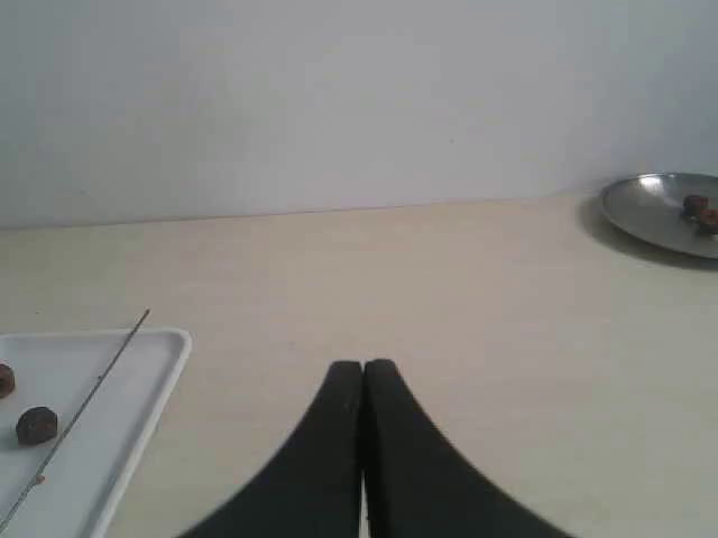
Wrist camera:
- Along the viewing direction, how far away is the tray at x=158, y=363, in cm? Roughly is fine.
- Around 44 cm.
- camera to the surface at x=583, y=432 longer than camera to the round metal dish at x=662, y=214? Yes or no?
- No.
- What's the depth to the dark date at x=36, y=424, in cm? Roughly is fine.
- Around 36 cm.
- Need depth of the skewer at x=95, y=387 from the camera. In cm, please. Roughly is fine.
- Around 42 cm.
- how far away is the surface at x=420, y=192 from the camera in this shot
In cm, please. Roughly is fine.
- Around 67 cm.
